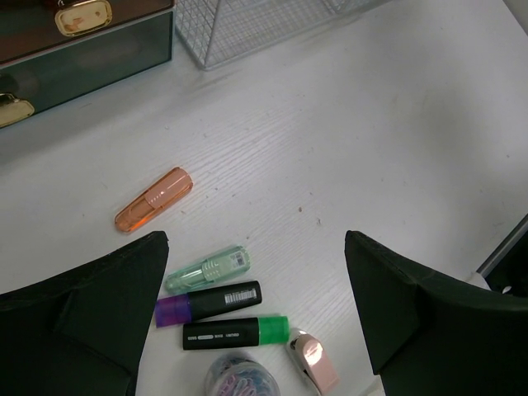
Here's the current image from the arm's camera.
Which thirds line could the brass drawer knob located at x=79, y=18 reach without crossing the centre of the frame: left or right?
left
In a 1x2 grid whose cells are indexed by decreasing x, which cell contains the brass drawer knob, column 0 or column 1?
column 1
